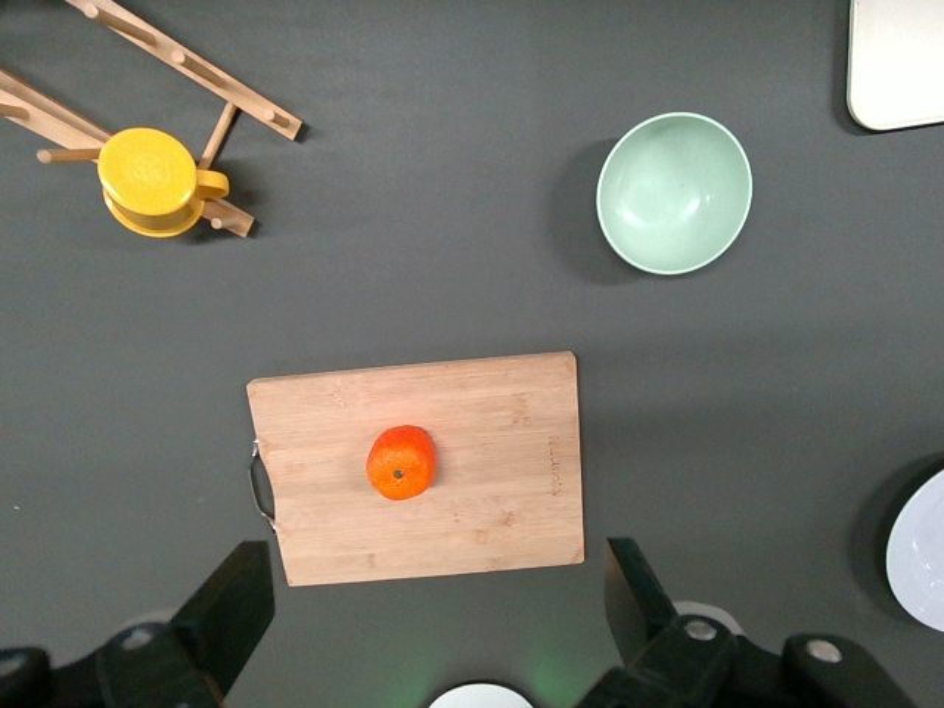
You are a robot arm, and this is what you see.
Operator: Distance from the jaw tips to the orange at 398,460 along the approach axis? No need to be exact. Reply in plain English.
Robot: Measured along the approach axis, the fingertips are short of the orange at 398,460 by 37 cm.
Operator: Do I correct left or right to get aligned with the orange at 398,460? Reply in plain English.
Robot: The side of the gripper that the orange at 398,460 is on is the left.
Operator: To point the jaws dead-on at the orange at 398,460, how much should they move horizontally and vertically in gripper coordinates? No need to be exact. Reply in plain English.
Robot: To line the gripper up with the orange at 398,460 in its own frame, it should move 6 cm left and 6 cm down.
